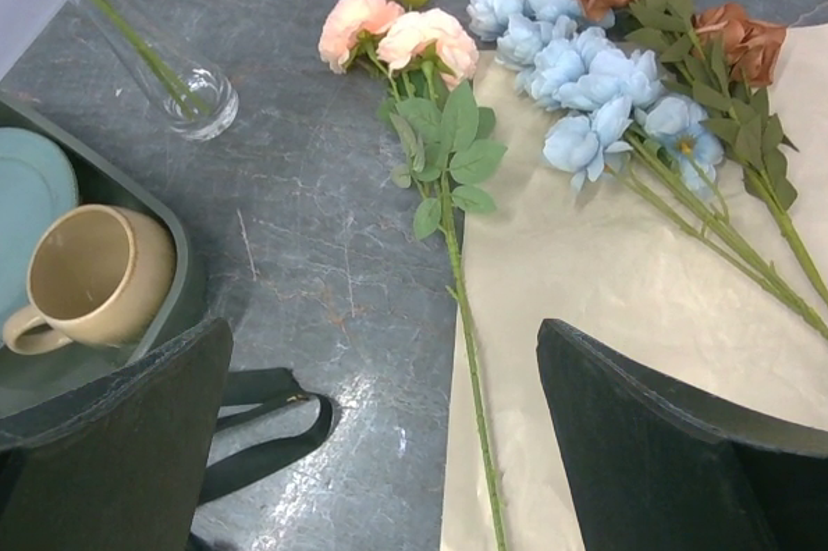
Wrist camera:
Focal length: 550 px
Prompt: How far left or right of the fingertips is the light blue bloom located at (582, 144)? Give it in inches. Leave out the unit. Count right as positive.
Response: 5

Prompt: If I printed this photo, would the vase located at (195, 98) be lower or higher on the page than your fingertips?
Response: higher

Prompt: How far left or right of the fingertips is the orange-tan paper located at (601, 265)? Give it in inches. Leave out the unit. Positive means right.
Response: 6

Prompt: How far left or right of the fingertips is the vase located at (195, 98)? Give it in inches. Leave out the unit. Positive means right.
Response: -6

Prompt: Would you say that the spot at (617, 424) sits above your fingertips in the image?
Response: no

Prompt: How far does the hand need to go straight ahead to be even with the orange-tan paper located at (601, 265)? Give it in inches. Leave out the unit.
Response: 6

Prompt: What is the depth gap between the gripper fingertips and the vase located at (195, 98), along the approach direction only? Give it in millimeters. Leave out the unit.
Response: 320

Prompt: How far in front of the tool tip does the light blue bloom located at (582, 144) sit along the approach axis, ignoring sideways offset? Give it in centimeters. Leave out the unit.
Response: 21

